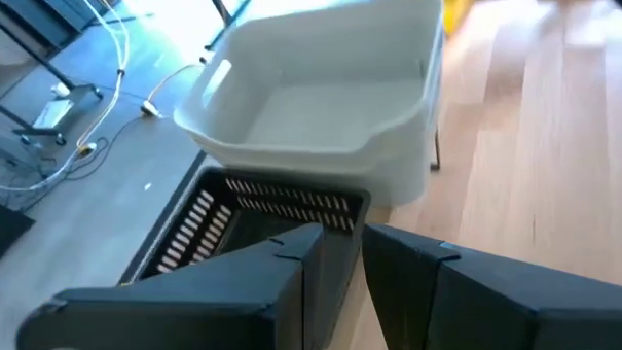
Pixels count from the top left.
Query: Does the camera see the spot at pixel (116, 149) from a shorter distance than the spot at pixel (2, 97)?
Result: Yes
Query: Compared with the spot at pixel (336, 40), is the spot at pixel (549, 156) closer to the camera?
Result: No
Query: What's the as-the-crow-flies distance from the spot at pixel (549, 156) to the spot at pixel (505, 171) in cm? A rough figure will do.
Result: I get 6 centimetres.
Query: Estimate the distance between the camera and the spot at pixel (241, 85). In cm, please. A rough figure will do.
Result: Close to 37 centimetres.
